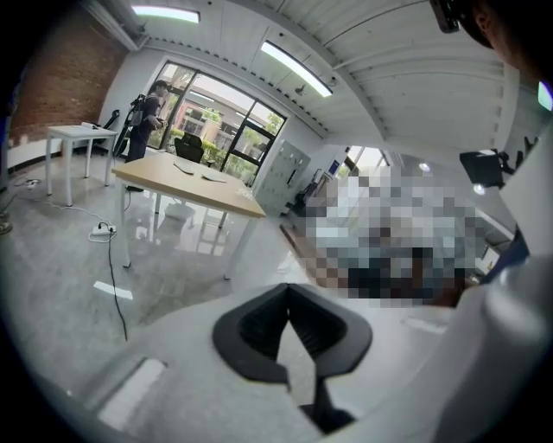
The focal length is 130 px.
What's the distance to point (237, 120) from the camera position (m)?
~2.710 m
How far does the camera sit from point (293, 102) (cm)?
~251.9 cm
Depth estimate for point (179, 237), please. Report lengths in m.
~1.183 m
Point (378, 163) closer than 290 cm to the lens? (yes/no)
no
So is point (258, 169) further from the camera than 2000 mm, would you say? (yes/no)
yes
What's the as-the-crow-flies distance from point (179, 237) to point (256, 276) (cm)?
~93.3 cm
